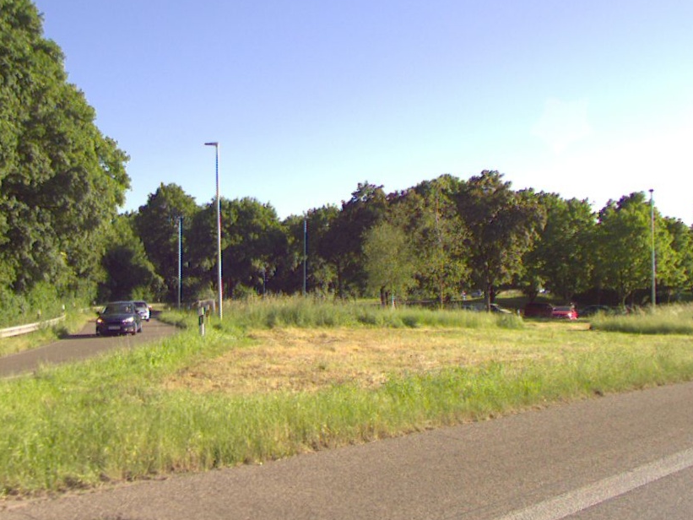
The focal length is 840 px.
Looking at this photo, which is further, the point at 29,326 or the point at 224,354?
the point at 29,326

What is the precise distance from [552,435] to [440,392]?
2.08 meters

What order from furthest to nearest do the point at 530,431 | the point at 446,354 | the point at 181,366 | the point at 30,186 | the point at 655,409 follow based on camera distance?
the point at 30,186 > the point at 446,354 > the point at 181,366 > the point at 655,409 > the point at 530,431

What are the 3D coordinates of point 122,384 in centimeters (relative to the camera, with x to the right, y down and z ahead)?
(-326, 175, 1187)

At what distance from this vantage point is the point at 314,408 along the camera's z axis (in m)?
8.98

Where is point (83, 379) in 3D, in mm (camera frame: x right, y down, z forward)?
(-3845, 1689, 11795)

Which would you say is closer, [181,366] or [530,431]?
[530,431]

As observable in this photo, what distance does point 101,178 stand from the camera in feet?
136

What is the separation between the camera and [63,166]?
146ft

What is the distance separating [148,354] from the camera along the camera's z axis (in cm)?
1577

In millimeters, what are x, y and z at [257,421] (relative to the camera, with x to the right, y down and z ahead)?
(-892, 1533, 8234)

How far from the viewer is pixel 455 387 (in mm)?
11812

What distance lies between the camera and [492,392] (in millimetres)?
11960

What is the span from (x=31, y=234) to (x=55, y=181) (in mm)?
4056

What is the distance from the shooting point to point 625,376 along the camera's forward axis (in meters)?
15.5

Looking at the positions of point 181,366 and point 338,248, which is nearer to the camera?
point 181,366

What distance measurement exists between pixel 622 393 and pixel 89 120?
1455 inches

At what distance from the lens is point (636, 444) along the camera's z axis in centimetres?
939

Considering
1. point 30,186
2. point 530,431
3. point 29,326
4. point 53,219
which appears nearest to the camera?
point 530,431

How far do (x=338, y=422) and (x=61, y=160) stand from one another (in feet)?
113

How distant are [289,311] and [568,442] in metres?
28.6

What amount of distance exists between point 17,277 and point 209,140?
12224mm

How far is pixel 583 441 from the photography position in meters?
9.37
